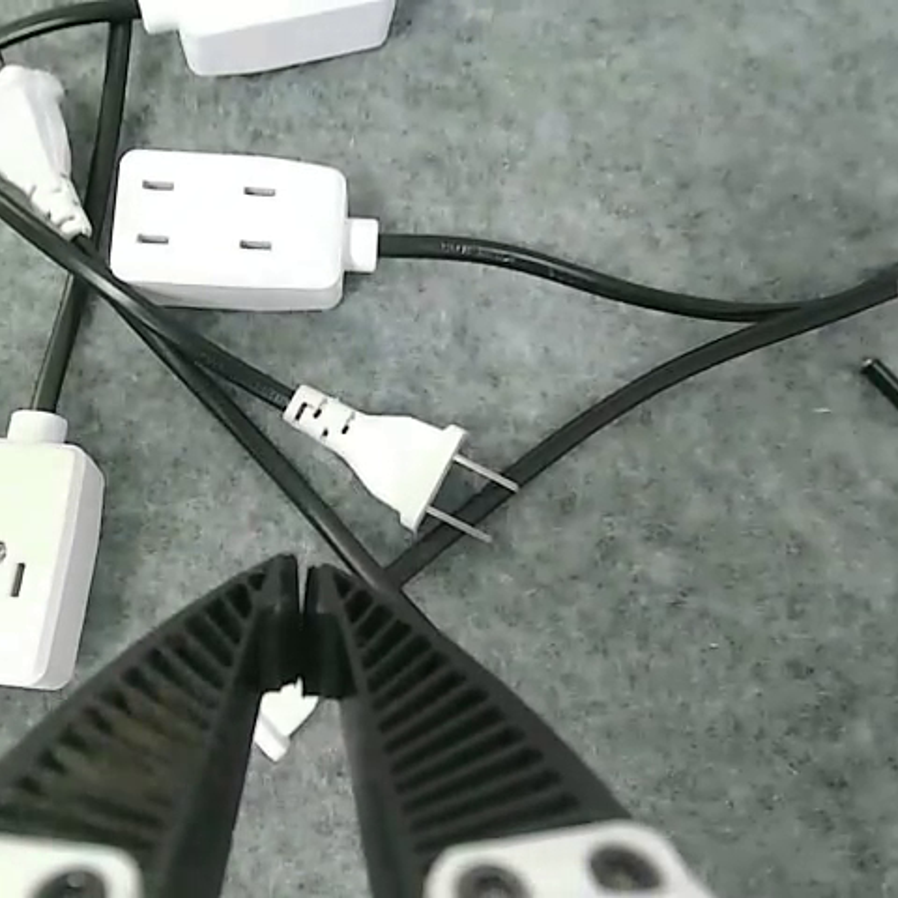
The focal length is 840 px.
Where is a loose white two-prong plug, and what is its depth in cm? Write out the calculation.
Pixel: (390, 453)
Endpoints: (367, 490), (426, 423)
Size in the image = √((426 − 367)² + (490 − 423)²) = 89 px
Real size ≈ 1.9 cm
Depth = focal length × real size ÷ size in the image = 840 × 1.9 ÷ 89 = 17.9 cm
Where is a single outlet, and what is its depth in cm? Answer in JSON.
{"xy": [0, 560], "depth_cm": 17.1}
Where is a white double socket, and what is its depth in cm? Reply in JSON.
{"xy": [232, 229], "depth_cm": 18.1}
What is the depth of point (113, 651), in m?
0.186
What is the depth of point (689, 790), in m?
0.179
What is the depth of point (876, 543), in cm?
18.7
